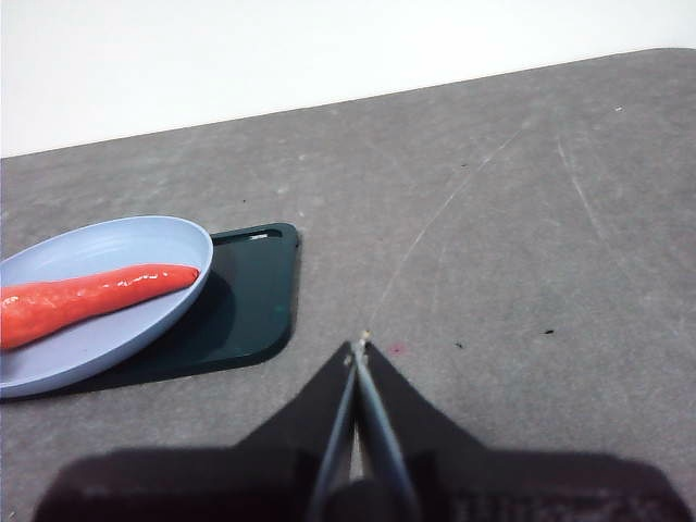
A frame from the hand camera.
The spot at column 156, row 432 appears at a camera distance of 27.2 cm.
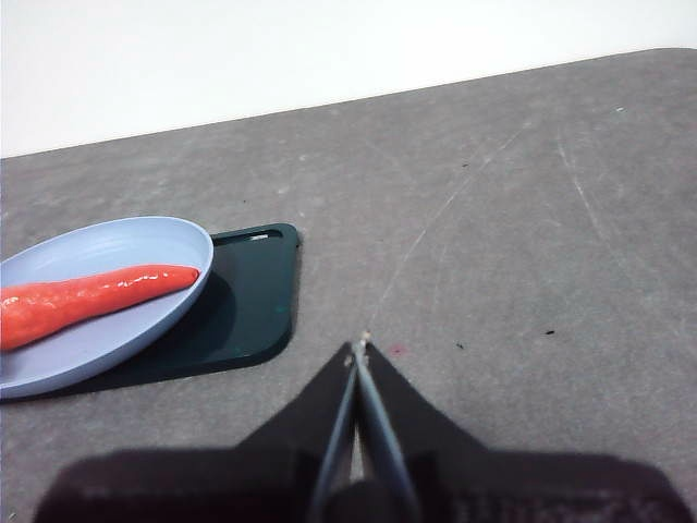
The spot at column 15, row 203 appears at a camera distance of 59.4 cm.
